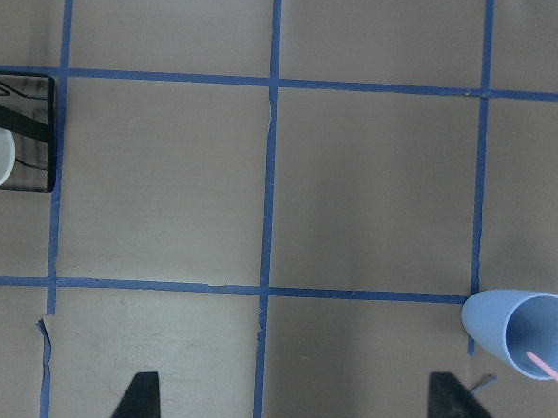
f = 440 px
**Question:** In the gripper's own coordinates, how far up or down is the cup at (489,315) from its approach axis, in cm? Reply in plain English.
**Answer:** The gripper's vertical error to the cup at (489,315), expressed in its own frame, is 6.3 centimeters down.

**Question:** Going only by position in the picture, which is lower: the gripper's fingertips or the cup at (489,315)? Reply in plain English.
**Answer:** In the picture, the gripper's fingertips appear lower than the cup at (489,315).

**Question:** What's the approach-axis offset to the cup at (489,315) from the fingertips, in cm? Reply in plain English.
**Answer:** The approach depth from the fingertips to the cup at (489,315) is about 27.3 centimeters.

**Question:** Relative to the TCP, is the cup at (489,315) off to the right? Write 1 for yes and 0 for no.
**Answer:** 1

